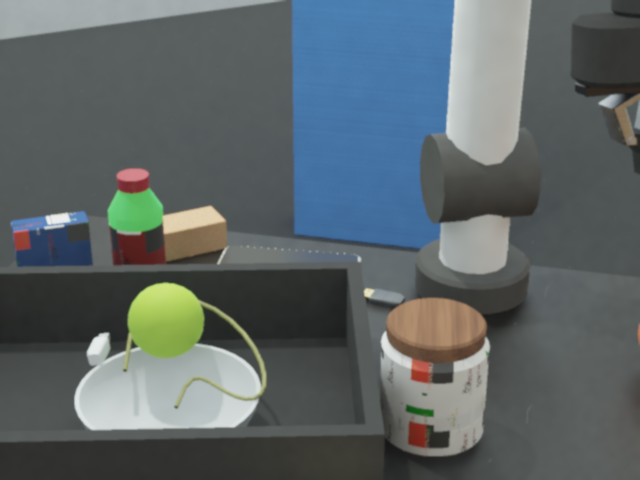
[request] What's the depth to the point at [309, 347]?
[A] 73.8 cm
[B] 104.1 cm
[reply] [B] 104.1 cm
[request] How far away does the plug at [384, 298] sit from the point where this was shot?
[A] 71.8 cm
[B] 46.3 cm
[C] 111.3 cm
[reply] [C] 111.3 cm
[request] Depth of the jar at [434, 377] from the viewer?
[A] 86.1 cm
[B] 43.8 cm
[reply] [A] 86.1 cm
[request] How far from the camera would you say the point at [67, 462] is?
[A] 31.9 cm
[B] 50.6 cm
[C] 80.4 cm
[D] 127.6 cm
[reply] [C] 80.4 cm
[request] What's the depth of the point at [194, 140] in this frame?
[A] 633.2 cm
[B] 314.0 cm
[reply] [B] 314.0 cm
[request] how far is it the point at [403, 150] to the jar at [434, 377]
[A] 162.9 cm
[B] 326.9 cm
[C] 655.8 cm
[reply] [A] 162.9 cm
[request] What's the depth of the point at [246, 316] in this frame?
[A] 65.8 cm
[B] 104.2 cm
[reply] [B] 104.2 cm
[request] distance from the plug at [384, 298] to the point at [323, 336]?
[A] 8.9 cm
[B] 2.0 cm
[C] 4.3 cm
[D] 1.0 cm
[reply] [A] 8.9 cm
